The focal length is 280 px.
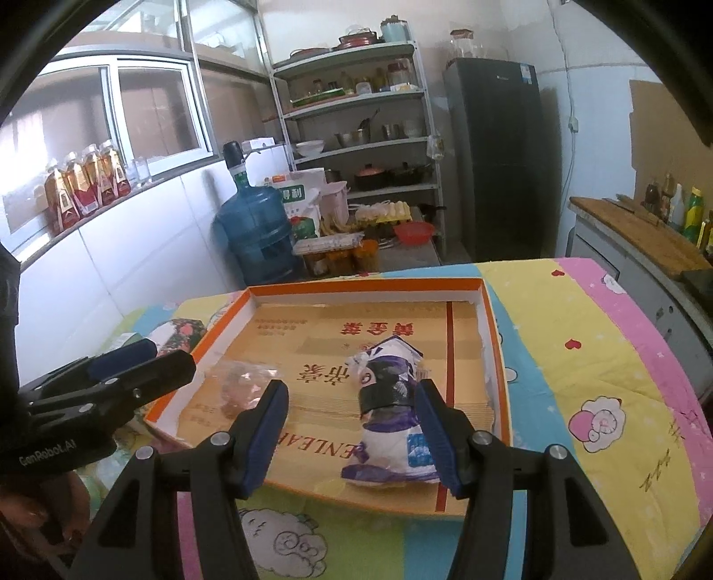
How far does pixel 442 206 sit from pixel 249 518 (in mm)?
1994

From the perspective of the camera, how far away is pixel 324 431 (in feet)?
0.648

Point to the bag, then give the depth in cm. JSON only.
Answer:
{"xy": [243, 383], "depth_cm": 20.0}

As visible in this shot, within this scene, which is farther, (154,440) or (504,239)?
(504,239)

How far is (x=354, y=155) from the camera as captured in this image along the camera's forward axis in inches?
74.02

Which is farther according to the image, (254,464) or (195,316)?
(195,316)

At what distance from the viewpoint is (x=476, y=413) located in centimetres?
17.8

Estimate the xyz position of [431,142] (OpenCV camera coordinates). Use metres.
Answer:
(0.510, -1.097, 1.484)

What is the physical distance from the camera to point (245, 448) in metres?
0.072

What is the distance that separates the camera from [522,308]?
0.865 feet

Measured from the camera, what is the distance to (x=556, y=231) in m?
1.598

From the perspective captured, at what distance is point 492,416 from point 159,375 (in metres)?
0.210

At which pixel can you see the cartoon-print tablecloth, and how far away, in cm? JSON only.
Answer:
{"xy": [579, 357], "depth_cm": 18.9}

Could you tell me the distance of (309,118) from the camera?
1.745 metres

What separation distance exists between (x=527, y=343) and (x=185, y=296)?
89.1 centimetres

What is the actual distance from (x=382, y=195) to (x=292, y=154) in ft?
2.364

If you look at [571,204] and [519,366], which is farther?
[571,204]

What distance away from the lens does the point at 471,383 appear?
0.659 feet

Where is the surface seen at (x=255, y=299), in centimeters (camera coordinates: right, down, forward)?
(-13.6, -1.7, 36.4)
